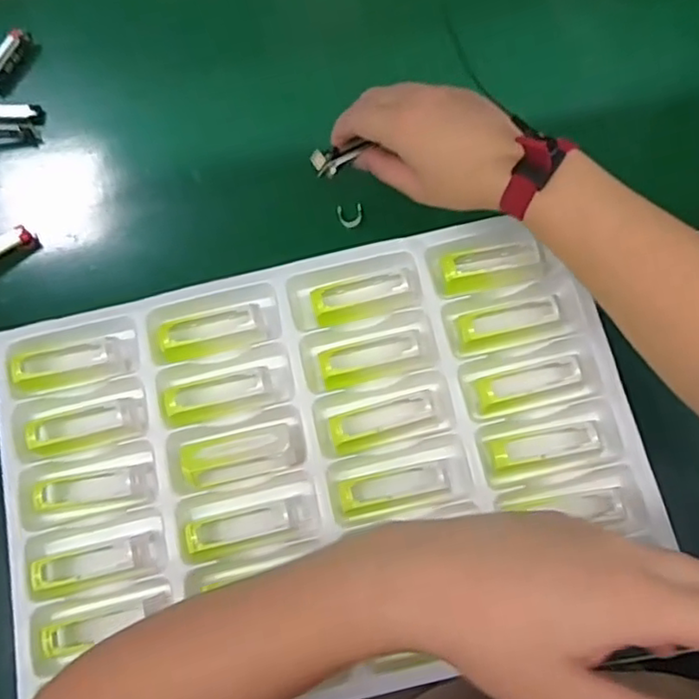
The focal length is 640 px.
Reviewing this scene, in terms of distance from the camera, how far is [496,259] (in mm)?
492

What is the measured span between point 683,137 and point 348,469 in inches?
40.11

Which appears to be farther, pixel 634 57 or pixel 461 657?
pixel 634 57

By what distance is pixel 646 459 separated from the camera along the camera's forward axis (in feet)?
1.419

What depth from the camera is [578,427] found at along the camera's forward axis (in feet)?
1.468

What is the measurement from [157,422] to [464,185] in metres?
0.283

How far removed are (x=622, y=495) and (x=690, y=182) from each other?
940 mm

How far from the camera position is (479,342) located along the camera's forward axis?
47.5cm

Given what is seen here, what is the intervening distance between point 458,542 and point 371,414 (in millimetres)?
197

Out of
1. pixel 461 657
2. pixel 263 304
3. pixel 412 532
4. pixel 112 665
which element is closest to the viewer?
pixel 461 657

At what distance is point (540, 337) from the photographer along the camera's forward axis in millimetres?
475

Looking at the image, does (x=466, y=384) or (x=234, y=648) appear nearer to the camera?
(x=234, y=648)

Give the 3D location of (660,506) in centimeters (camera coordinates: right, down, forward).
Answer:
(21.7, 11.0, 42.1)

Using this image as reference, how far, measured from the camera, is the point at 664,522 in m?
0.418

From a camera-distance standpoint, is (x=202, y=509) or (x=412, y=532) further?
(x=202, y=509)

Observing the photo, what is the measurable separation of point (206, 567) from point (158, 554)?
3.6 cm

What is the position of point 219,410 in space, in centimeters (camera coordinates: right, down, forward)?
(-9.4, 4.8, 48.0)

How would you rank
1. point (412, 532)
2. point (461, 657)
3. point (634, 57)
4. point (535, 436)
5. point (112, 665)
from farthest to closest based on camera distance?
1. point (634, 57)
2. point (535, 436)
3. point (112, 665)
4. point (412, 532)
5. point (461, 657)

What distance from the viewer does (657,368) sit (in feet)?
1.302

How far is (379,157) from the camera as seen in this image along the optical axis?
18.76 inches

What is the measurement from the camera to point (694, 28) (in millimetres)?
1039

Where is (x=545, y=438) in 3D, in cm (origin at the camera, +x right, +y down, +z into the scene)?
(14.2, 6.5, 44.3)

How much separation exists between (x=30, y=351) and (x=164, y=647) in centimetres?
28.0
